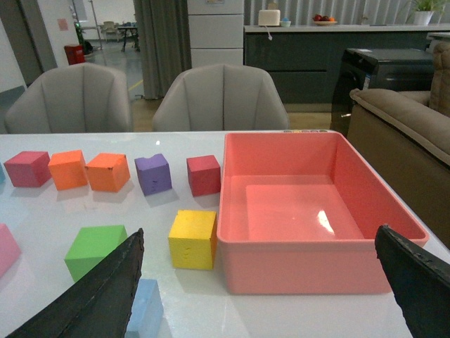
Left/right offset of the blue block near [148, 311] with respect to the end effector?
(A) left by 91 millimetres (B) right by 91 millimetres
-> A
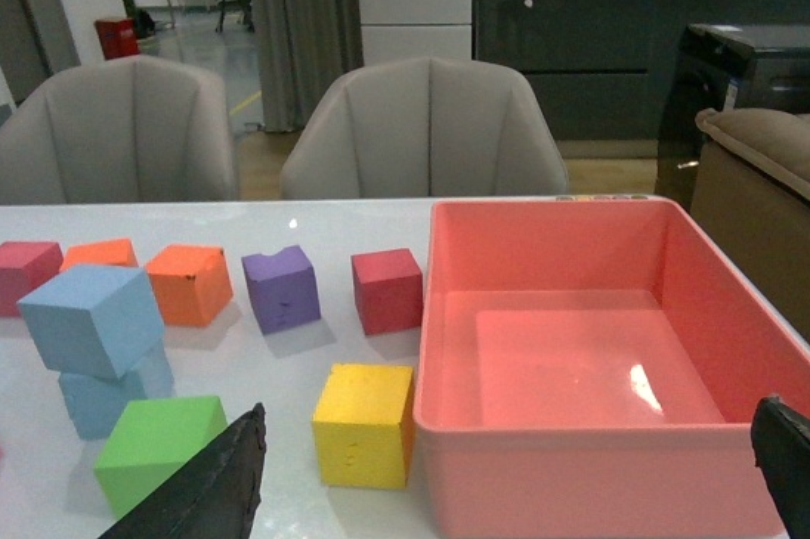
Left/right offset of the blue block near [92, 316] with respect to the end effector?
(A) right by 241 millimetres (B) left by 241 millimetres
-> B
